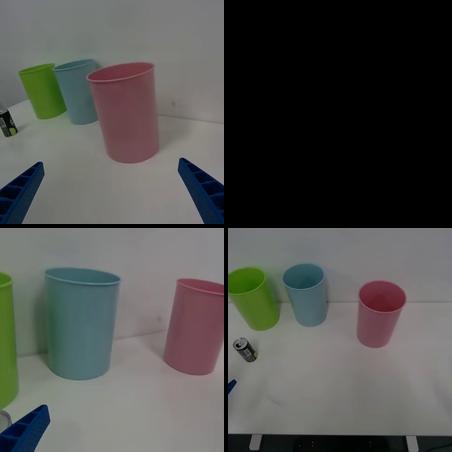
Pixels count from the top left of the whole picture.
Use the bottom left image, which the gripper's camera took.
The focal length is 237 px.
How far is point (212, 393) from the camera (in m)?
0.554
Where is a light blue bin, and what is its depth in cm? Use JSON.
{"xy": [80, 322], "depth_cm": 47.8}
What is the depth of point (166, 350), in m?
0.663
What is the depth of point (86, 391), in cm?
50.6
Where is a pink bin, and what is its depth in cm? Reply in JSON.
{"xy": [200, 326], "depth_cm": 57.0}
